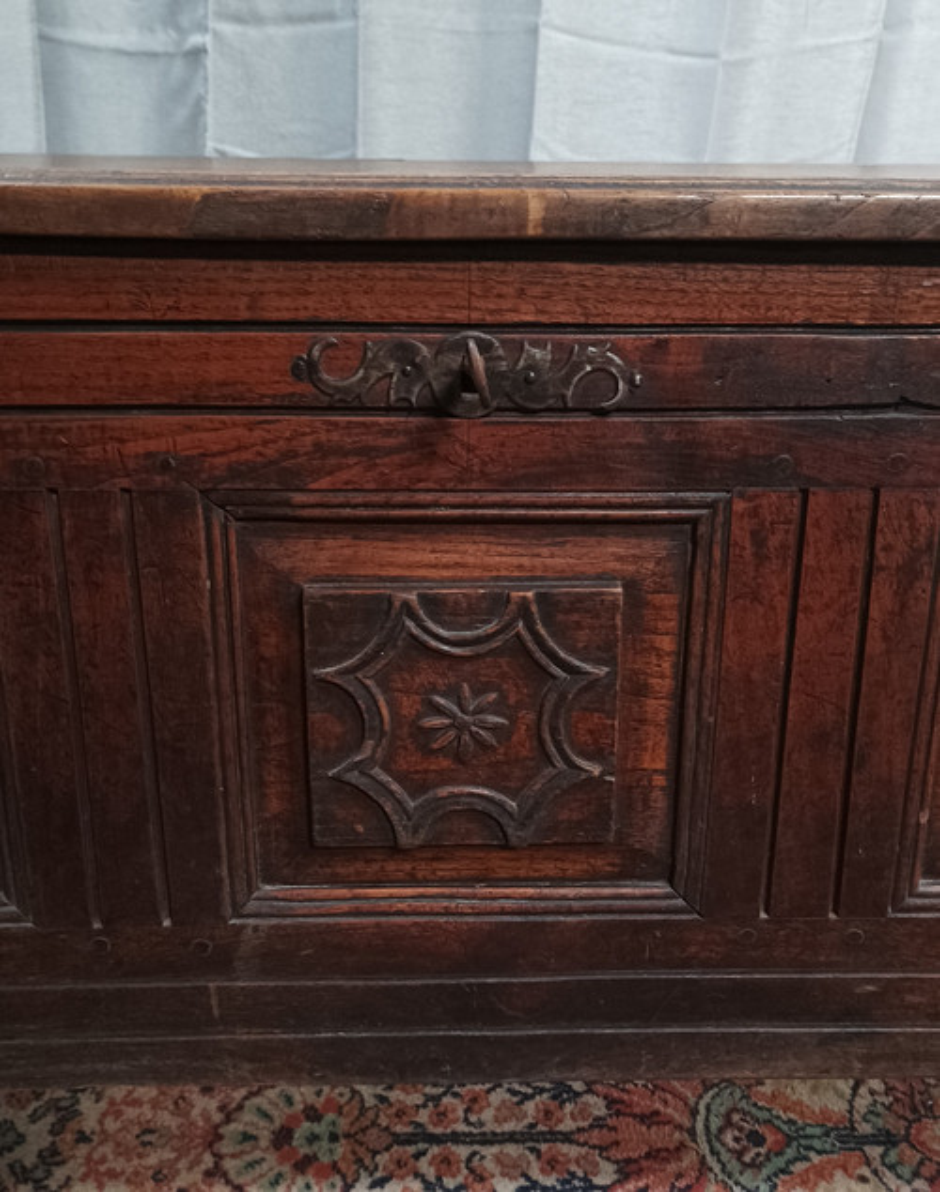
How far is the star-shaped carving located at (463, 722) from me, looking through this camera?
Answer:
I'd say 1.23 m.
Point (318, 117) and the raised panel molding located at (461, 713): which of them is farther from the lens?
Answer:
Probably point (318, 117).
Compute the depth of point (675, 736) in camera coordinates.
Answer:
The camera is 1.24 m from point (675, 736).
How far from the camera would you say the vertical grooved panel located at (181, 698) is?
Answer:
The camera is 1.22 m from the vertical grooved panel located at (181, 698).
